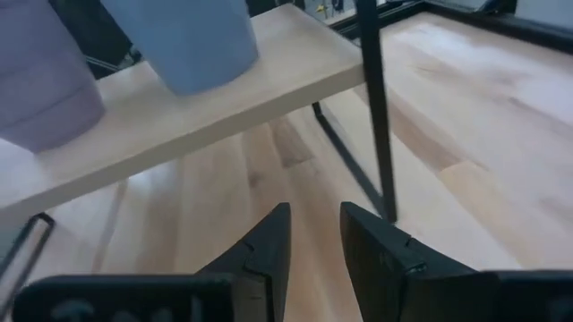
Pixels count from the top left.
1. What's the remaining forward stroke to the shelf board near (158, 124) (centimetres)?
That'd be 8.2 cm.
2. Based on the wrist camera, what up or down move of the end effector aligns it with the shelf board near (158, 124) (centimetres)?
1.5 cm up.
3. What's the horizontal offset of the shelf board near (158, 124) from the tool tip in this view (centimetres)?
9.1 cm left to line up with the shelf board near (158, 124).
